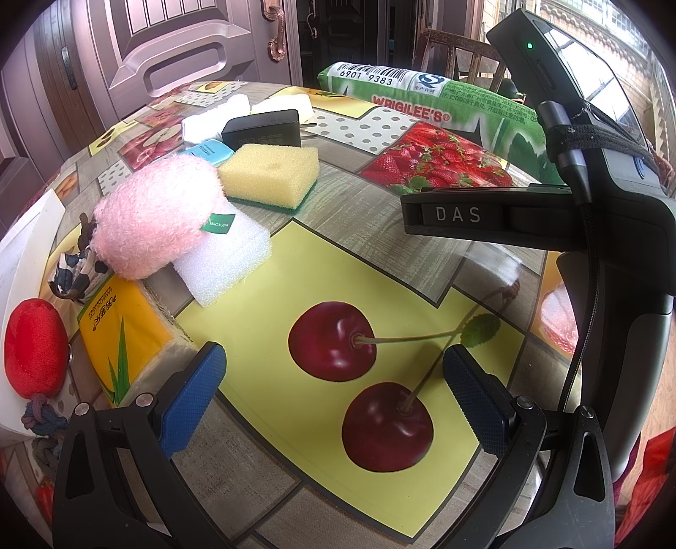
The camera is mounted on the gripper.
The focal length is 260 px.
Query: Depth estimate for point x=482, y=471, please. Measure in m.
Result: Roughly 0.075 m.
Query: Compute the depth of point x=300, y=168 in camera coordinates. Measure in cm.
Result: Roughly 14.7 cm.
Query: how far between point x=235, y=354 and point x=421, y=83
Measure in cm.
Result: Roughly 56.1 cm.
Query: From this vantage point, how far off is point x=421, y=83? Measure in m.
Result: Roughly 0.396 m.
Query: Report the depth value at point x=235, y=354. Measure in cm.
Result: Roughly 10.9 cm.
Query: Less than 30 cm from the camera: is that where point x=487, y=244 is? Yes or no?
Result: Yes.
